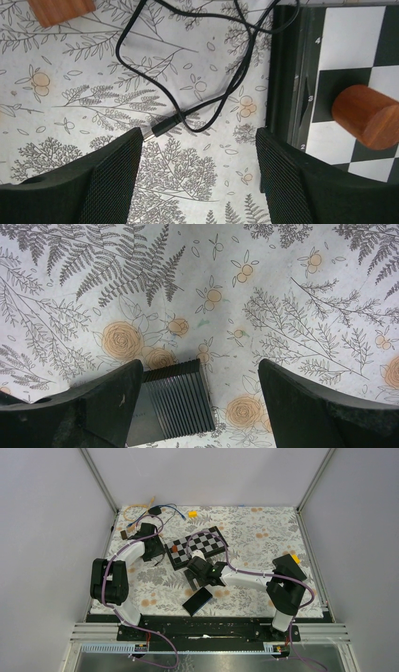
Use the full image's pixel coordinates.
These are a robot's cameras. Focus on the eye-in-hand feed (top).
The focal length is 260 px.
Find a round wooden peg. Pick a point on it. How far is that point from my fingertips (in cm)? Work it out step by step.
Where the fingertips would meet: at (199, 129), depth: about 14.9 cm
Round wooden peg: at (370, 117), depth: about 13.6 cm
Ahead = object depth - fingertip depth = 13.6 - 14.9 = -1.3 cm
Right of the fingertips: about 9.1 cm
Down from the fingertips: about -0.8 cm
Straight-line distance = sqrt(ahead^2 + right^2 + down^2) = sqrt((-1.3)^2 + 9.1^2 + (-0.8)^2) = 9.2 cm
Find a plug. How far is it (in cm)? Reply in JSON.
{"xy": [161, 128], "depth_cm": 18.7}
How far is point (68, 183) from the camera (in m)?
0.069
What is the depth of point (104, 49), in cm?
16.8
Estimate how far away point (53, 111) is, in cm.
17.8
